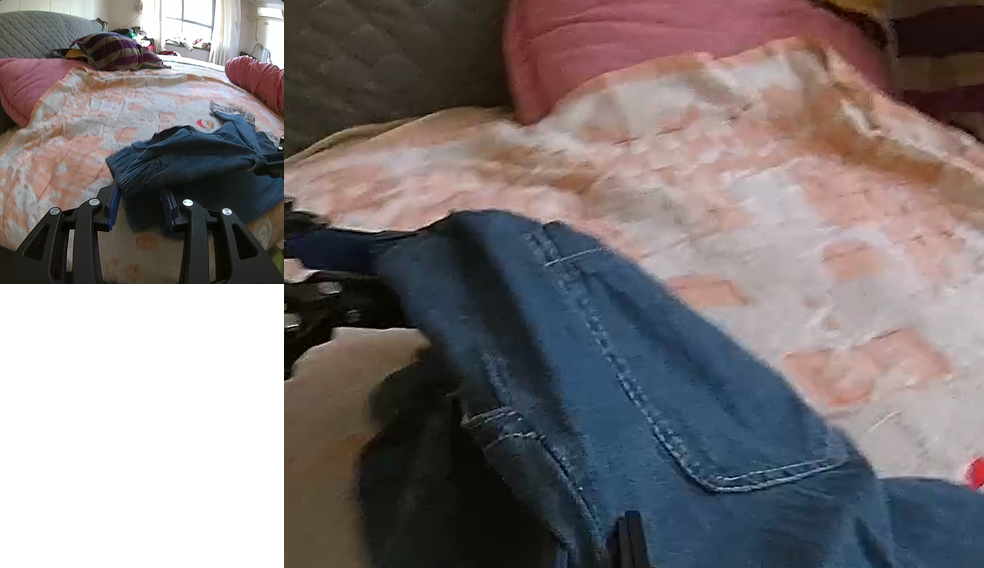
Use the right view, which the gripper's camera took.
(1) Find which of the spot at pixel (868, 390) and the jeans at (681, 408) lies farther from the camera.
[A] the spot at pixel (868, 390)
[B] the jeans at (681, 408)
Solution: [A] the spot at pixel (868, 390)
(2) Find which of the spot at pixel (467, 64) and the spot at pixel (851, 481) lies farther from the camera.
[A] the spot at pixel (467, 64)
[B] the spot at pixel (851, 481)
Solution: [A] the spot at pixel (467, 64)
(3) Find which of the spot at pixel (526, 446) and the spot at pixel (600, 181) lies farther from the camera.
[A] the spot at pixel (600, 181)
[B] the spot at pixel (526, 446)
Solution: [A] the spot at pixel (600, 181)
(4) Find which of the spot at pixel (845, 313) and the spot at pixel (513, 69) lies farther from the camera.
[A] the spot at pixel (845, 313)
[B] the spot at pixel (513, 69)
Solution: [B] the spot at pixel (513, 69)
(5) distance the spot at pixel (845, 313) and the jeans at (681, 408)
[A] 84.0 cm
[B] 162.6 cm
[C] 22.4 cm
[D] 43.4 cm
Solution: [C] 22.4 cm
